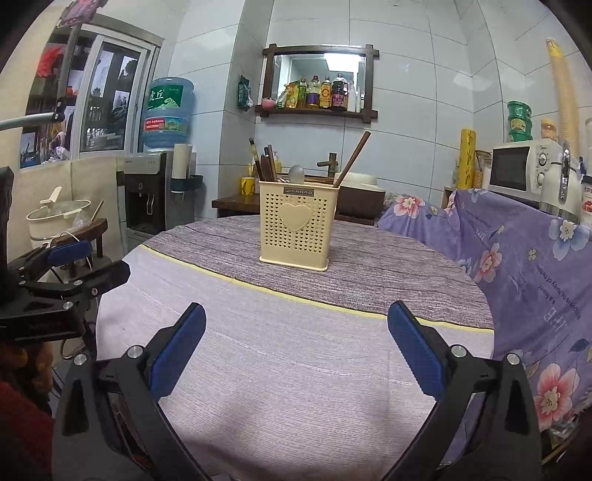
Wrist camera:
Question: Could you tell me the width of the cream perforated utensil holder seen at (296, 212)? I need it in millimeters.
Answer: 130

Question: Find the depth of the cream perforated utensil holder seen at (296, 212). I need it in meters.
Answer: 0.398

